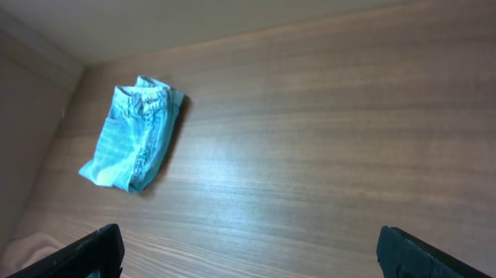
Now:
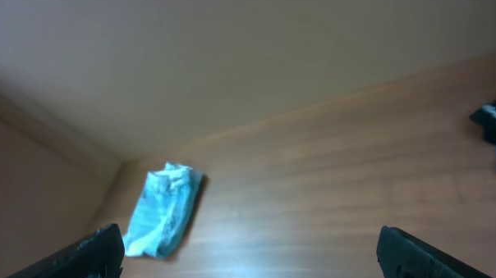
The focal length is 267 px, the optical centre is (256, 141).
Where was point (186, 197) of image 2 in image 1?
[163, 123]
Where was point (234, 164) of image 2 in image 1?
[223, 87]
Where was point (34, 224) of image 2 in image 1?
out of view
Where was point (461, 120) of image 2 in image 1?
out of view
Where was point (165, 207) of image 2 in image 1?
[138, 134]
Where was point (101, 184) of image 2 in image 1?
[60, 94]
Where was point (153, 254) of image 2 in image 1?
[125, 188]
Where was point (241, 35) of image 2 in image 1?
out of view
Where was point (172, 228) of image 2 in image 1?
[146, 160]
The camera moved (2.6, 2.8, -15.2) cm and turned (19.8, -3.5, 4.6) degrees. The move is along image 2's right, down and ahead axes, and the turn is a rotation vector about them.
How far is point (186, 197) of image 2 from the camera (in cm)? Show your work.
In image 1: (163, 123)
Lens distortion: small
Corrected for the turn = (163, 123) rotated by (-19.8, 3.5, -4.6) degrees = (180, 224)
Disparity in y = 224 - 197 = 27 px
Pixels from centre = 224 - 141 = 83 px
Depth = (focal length * move down - pixels from centre * move ahead) / disparity = (267 * 2.8 - 83 * (-15.2)) / 27 = (747.6 - (-1261.6)) / 27 = 2009.2 / 27 = 74.4 cm
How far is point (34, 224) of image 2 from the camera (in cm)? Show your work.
In image 1: out of view, so can't triangulate
Estimated depth: about 83.7 cm
